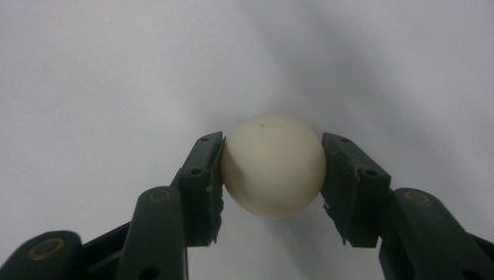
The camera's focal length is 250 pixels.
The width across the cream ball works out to 3.2 centimeters.
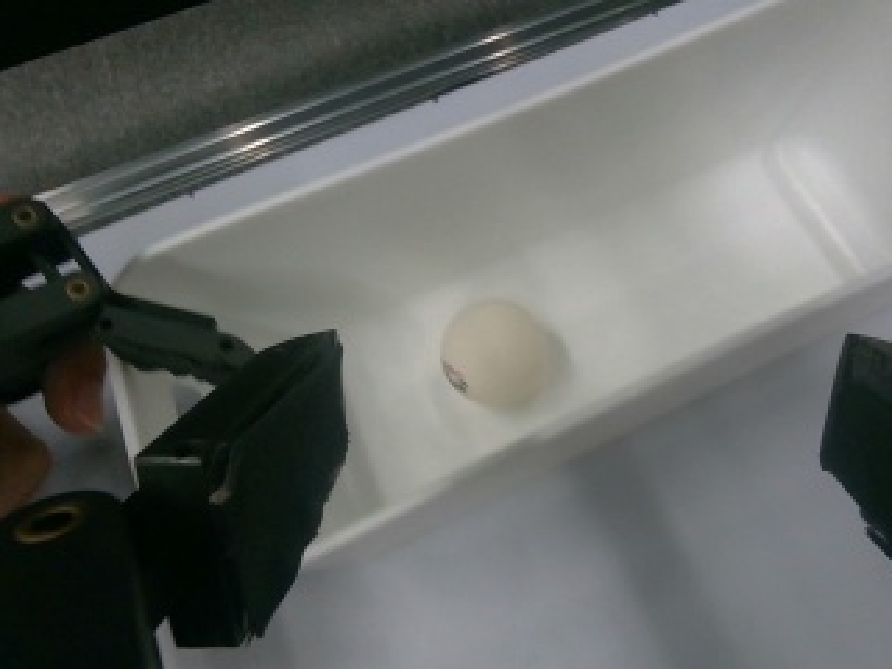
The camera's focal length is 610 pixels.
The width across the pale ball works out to 4.8 centimeters.
